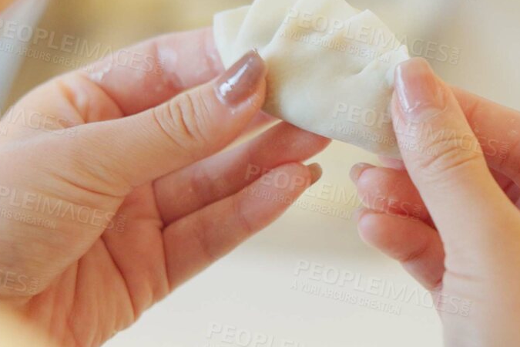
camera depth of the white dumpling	373 mm
